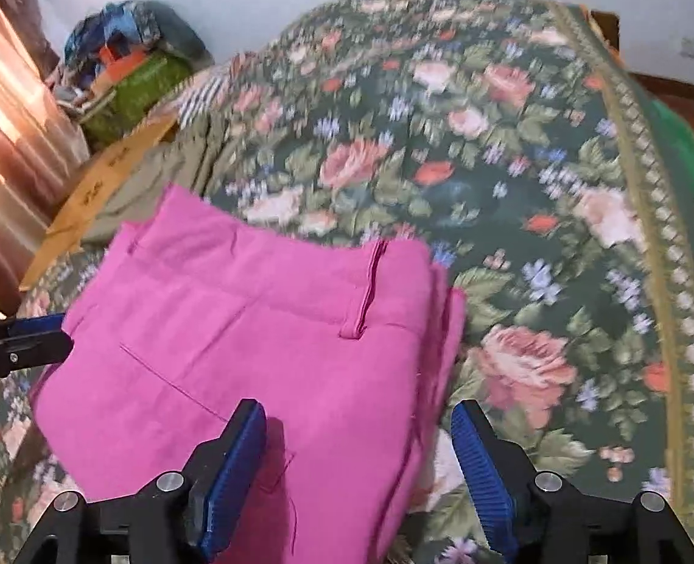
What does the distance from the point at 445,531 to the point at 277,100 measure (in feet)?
1.388

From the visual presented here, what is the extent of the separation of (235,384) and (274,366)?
0.056 ft

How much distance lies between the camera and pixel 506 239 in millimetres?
217

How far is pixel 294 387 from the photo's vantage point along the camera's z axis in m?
0.131

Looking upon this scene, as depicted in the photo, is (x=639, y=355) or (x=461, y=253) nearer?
(x=639, y=355)

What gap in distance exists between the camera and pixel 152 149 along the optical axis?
498 millimetres

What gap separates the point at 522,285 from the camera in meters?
0.191

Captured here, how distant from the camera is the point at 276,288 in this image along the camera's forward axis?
0.164 meters

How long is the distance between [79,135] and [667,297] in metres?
2.073

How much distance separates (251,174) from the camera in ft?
1.179

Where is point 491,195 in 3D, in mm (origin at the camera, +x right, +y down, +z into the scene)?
(98, -61, 241)

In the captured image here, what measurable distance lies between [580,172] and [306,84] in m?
0.292

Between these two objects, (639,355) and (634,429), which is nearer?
(634,429)

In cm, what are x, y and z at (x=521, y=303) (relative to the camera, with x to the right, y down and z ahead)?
(9.2, 1.0, 18.3)

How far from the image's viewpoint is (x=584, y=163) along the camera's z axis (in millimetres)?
237

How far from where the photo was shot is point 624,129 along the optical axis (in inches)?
9.33

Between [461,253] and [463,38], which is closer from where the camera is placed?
[461,253]

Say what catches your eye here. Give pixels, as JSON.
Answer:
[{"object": "cardboard box", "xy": [118, 181]}]
